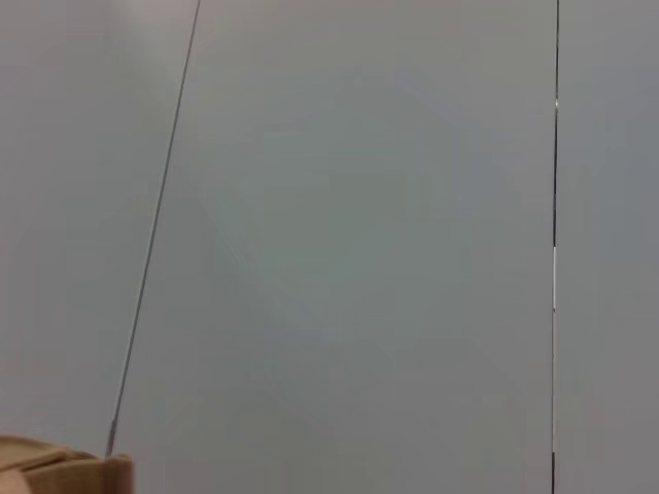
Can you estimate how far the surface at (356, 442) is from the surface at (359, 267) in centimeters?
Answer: 14.7
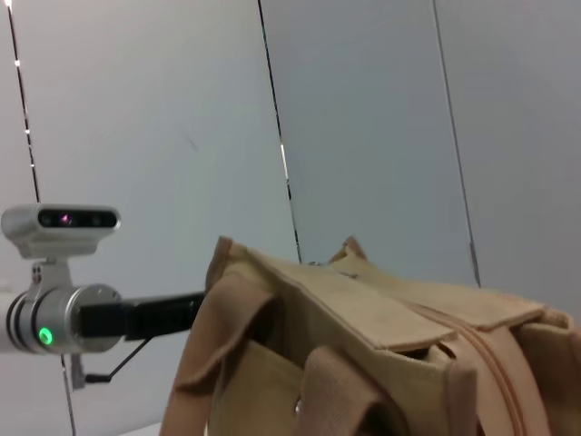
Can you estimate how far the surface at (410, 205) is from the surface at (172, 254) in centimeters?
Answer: 39.9
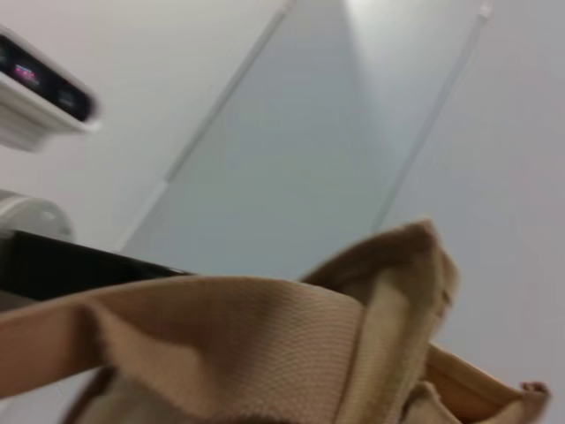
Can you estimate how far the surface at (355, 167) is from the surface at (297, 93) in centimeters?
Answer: 21.7
